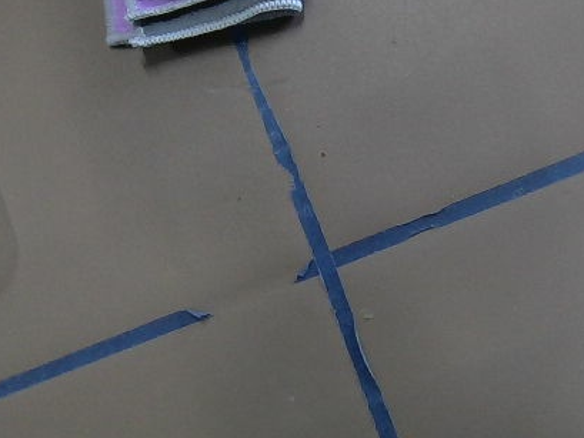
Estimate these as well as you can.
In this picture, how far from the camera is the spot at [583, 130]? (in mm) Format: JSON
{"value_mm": 344}
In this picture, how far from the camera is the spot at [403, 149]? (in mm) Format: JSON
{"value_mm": 365}
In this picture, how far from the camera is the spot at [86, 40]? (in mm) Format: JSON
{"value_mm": 412}
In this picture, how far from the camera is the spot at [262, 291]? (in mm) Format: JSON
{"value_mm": 379}
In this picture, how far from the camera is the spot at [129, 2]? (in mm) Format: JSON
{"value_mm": 391}
